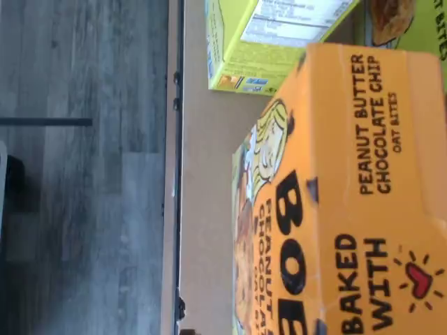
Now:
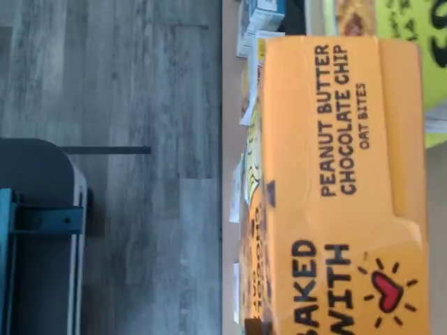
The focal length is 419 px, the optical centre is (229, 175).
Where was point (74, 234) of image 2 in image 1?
out of view
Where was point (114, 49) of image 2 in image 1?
[54, 16]
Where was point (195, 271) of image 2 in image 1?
[136, 247]
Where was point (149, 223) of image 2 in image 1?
[88, 198]
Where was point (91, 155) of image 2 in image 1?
[27, 126]
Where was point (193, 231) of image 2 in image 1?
[136, 206]
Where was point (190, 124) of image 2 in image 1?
[134, 96]
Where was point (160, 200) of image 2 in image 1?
[101, 174]
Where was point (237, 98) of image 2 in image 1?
hidden
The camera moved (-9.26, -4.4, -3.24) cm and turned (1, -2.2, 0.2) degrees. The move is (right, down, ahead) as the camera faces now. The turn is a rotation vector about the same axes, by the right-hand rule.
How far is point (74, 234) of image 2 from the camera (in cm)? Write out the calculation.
Same point in image 1: out of view, so can't triangulate
Depth: about 66.3 cm
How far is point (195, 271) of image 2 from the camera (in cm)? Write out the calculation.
Same point in image 1: (136, 247)
Lens distortion: small
Without the rotation = (136, 247) rotated by (-1, 2.2, -0.2) degrees = (153, 254)
Disparity in x = 153 - 195 = -42 px
Pixels from centre = 153 - 229 = -76 px
Depth = (focal length * move right - pixels from centre * move ahead) / disparity = (419 * (-9.26) - (-76) * (-3.24)) / (-42) = (-3879.94 - 246.24) / (-42) = -4126.18 / (-42) = 98.2 cm
